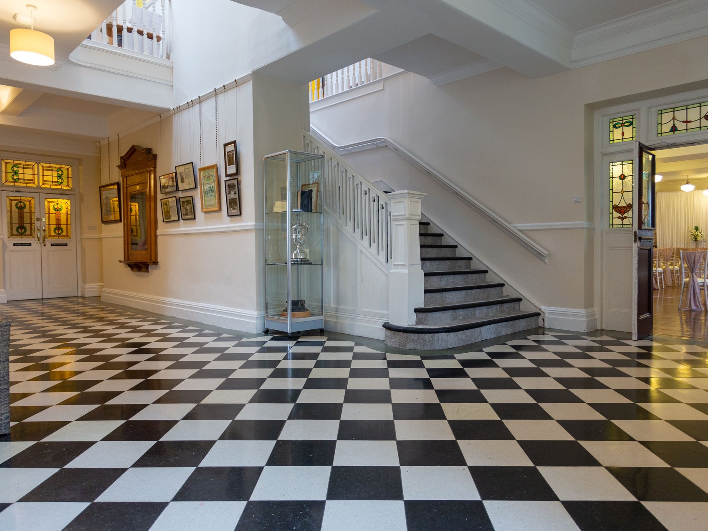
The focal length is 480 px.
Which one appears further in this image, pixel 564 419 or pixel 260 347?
pixel 260 347

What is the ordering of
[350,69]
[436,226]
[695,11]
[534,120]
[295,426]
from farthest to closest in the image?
1. [350,69]
2. [436,226]
3. [534,120]
4. [695,11]
5. [295,426]

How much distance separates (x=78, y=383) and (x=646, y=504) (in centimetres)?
347

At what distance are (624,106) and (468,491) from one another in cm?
467

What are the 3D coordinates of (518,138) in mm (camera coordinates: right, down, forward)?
(1944, -1497, 5552)

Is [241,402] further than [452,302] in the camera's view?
No

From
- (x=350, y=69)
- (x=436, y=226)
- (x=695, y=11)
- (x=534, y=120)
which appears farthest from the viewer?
(x=350, y=69)

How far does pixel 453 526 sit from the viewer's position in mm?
1655

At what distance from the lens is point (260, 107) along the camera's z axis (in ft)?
17.3

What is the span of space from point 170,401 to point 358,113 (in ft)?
19.2

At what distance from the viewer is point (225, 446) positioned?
235 cm

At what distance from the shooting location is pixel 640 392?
9.86 feet

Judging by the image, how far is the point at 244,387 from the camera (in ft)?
10.8

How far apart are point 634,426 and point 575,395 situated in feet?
1.72

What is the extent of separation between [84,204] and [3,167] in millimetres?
1359

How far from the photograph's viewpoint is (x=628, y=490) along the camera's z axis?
1847 mm

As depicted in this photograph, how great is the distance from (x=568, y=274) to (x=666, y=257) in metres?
5.20

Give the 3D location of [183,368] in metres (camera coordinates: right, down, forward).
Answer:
(-1.33, 0.80, 3.84)

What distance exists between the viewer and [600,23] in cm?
472

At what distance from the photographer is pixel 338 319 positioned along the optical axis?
523 cm

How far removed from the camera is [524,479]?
196cm

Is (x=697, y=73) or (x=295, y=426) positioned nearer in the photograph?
(x=295, y=426)

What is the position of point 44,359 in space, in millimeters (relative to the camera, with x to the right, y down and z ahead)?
(-2637, 799, 4243)
